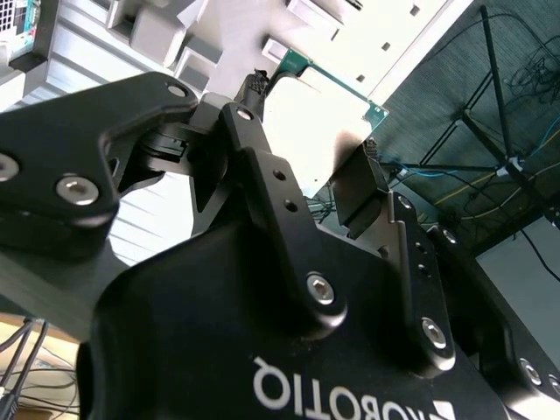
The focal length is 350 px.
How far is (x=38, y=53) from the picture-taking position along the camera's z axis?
35.2cm

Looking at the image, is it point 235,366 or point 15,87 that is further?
point 15,87

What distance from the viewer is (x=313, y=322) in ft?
0.21

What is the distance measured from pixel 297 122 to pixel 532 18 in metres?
1.38

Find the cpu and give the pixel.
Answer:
(326,131)

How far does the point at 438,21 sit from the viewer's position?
13.59 inches

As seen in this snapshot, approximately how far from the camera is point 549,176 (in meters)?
1.48

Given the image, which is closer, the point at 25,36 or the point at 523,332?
the point at 523,332

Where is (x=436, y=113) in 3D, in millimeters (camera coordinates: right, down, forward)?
(597, -360, 1300)

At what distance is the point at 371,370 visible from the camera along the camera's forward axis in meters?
0.07

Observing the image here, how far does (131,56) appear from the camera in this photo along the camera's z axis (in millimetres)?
371

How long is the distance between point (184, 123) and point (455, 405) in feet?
0.34

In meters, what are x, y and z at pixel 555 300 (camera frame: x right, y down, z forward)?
(0.864, 0.286, 1.068)

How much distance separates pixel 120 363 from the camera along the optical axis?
0.05 meters

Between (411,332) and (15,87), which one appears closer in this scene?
(411,332)

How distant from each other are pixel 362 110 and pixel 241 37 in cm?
25.4

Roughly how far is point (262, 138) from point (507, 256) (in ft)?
4.53

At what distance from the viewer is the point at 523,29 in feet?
3.66
